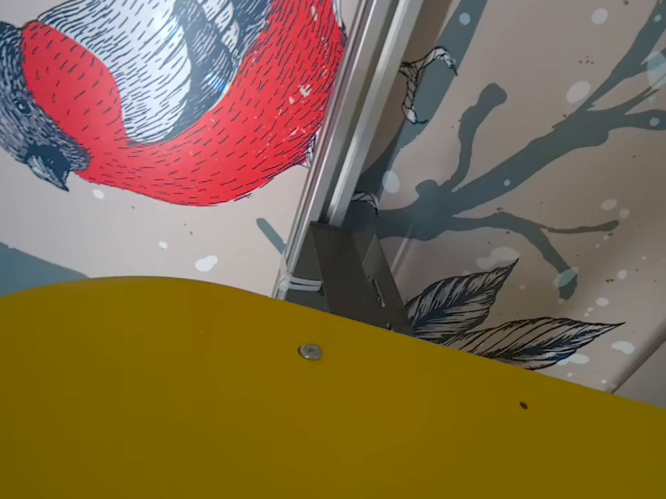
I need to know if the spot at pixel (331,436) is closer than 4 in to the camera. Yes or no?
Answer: No.
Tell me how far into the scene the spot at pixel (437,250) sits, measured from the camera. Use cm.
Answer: Approximately 45.2 cm.
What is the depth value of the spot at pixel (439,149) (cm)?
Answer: Approximately 39.4 cm.
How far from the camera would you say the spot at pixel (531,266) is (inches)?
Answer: Approximately 17.6 in.
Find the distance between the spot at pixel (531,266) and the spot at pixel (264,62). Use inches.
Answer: Approximately 11.7 in.
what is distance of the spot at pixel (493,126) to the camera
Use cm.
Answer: Approximately 37.6 cm.
